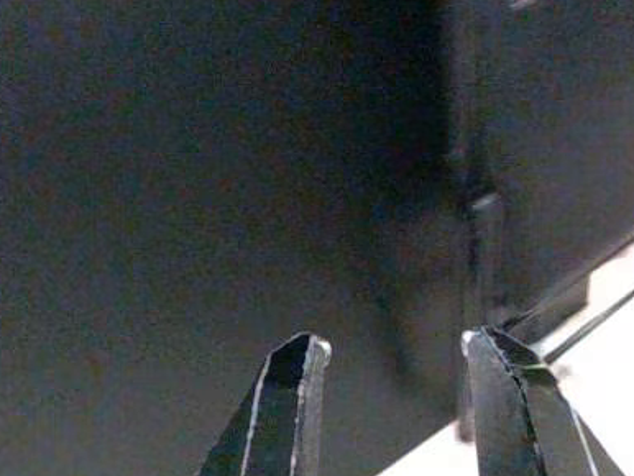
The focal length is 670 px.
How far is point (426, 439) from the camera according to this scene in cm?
97.9

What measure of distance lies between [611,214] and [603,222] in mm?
19

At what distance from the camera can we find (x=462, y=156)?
0.60 metres

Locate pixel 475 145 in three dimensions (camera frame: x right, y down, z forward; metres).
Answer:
(0.142, -0.082, 0.600)

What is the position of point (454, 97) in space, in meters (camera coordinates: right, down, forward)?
(0.123, -0.125, 0.601)

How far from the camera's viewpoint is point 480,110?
585 mm

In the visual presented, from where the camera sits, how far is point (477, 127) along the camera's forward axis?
1.936 ft

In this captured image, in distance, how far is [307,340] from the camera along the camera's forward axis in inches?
3.91

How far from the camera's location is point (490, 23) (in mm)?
550

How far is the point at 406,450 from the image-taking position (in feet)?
3.15

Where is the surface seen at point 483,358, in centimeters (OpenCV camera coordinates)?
(2.6, 1.9, 10.3)

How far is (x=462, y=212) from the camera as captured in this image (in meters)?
0.65

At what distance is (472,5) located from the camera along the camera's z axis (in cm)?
53.6
